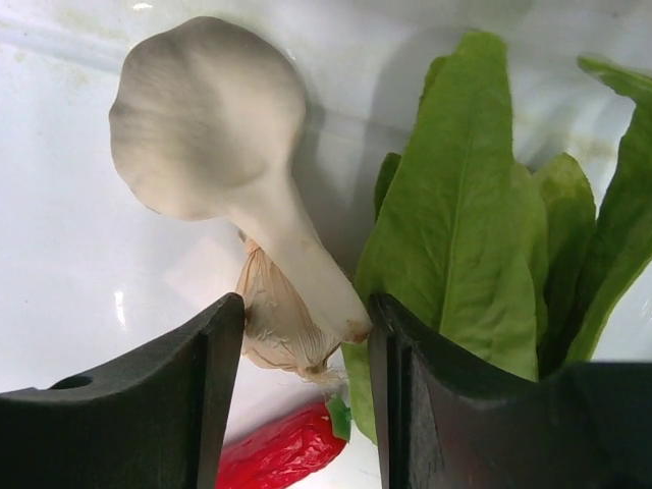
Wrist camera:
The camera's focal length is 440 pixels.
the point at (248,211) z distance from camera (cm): 14.0
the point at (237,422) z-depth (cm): 21.3
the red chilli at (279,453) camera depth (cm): 19.2
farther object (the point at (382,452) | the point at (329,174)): point at (329,174)
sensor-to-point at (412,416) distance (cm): 7.9
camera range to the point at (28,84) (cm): 14.8
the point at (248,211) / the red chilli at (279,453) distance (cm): 11.5
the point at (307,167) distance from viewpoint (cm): 16.0
